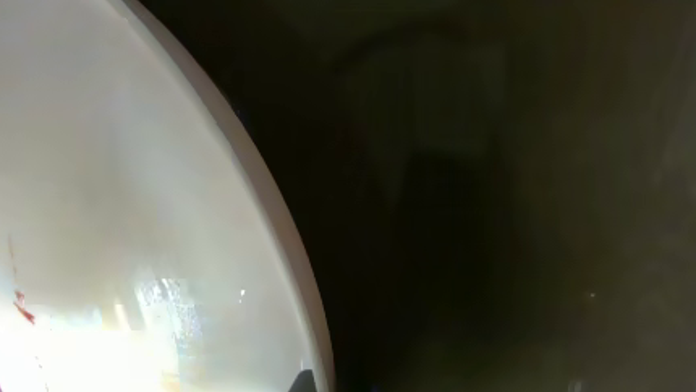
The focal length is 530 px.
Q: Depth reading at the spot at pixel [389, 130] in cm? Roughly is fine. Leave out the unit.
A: 9
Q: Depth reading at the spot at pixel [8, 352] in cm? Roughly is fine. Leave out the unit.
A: 13
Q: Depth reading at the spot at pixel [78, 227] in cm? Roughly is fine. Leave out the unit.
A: 11
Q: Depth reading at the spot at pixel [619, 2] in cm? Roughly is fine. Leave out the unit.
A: 7
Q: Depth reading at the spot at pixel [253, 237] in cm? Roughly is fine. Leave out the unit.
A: 10
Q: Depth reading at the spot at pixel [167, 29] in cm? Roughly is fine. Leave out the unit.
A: 10
